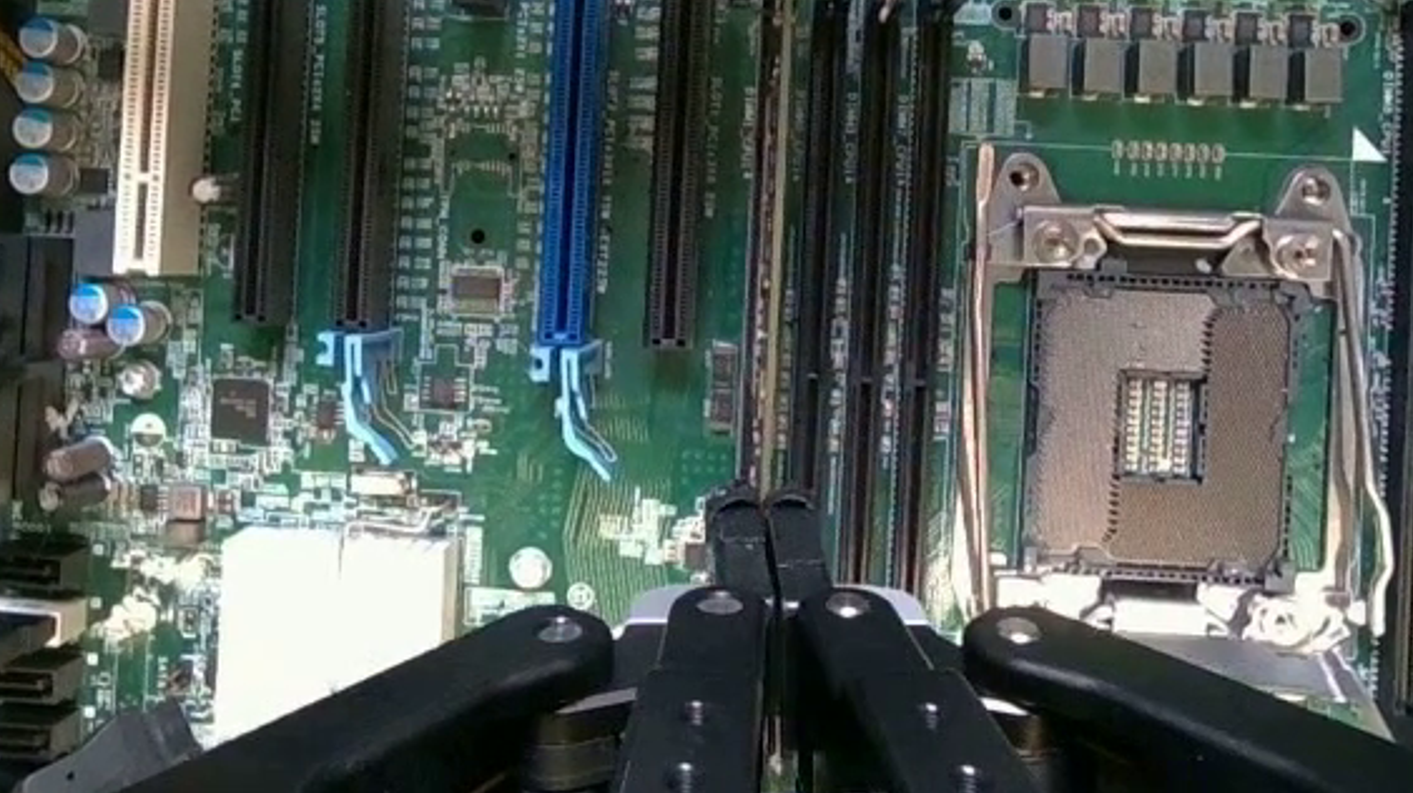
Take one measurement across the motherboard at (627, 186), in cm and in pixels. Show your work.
Physical size ≈ 26.8 cm
Opposite edges: (31, 194), (1394, 176)
Size in pixels = √((1394 − 31)² + (194 − 176)²) = 1363 px
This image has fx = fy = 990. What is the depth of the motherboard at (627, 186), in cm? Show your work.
Distance = focal length × physical size ÷ size in pixels = 990 × 26.8 ÷ 1363 = 19.5 cm
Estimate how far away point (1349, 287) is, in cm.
18.5
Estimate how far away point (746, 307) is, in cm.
19.4
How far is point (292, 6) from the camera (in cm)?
19.6
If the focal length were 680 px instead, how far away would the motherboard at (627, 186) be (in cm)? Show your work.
Distance = focal length × physical size ÷ size in pixels = 680 × 26.8 ÷ 1363 = 13.4 cm
